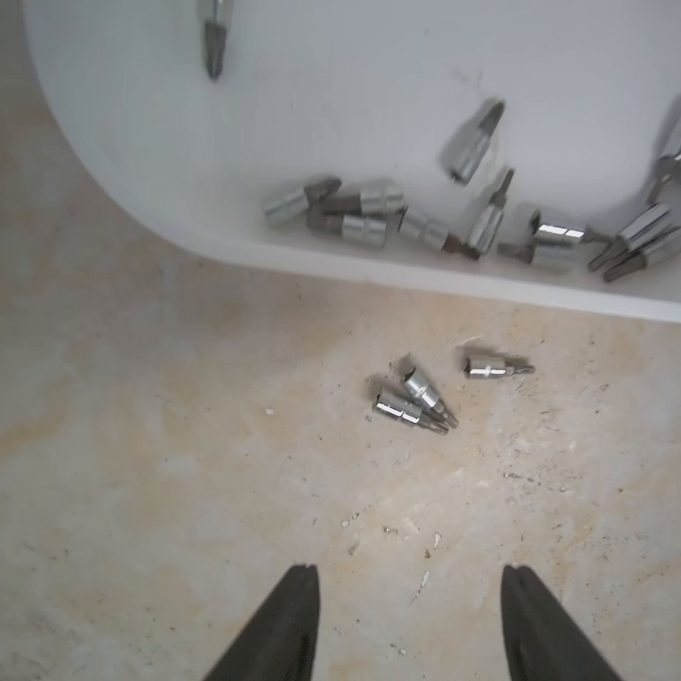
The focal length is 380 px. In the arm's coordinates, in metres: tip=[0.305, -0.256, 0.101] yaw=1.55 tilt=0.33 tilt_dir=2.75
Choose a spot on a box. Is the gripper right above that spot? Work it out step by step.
Box: pixel (341, 89)
Where the gripper would land: (371, 434)
Offset right in the picture: about -0.011 m
Offset up in the picture: about 0.137 m
Picture right, in the arm's axes = (cos(yaw), sin(yaw)) = (cos(1.55), sin(1.55)) = (0.021, 1.000)
Picture up, in the arm's axes = (-sin(yaw), cos(yaw)) = (-1.000, 0.021)
Move = offset right * picture right + offset up * picture up = -0.011 * (0.021, 1.000) + 0.137 * (-1.000, 0.021) = (-0.137, -0.008) m
Target = tip + move = (0.305, -0.256) + (-0.137, -0.008) = (0.168, -0.264) m
Length of the move = sqrt((-0.137)^2 + (-0.008)^2) = 0.137 m
Lined up (within 0.02 m)? 0.137 >= 0.02, so no
